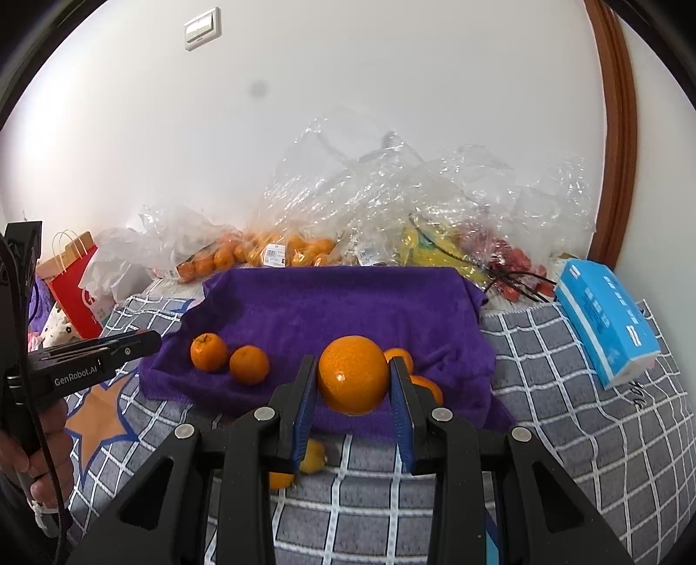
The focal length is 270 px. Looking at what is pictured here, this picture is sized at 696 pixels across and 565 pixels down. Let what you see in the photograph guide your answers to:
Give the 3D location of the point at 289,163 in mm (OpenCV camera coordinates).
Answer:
(-97, -201, 363)

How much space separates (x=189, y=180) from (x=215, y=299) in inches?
12.78

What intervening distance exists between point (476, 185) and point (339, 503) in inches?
13.22

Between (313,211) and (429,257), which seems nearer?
(429,257)

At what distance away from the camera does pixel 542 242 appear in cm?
34.3

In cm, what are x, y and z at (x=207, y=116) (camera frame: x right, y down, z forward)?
(-28.1, -34.7, 37.3)

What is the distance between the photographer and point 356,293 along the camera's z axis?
0.347 meters

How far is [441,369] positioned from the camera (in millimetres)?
238

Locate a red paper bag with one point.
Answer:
[73,287]

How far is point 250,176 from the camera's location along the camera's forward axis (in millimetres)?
441

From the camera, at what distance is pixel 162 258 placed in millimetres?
330

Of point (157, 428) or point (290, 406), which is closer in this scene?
point (290, 406)

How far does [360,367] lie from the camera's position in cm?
10.3

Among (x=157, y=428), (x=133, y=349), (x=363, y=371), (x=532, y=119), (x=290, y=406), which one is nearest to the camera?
(x=290, y=406)

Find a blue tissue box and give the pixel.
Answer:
(604, 321)

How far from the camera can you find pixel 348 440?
0.196 meters

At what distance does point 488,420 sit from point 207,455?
0.211 meters

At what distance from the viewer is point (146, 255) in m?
0.320

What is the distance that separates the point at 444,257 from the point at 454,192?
9.1 cm
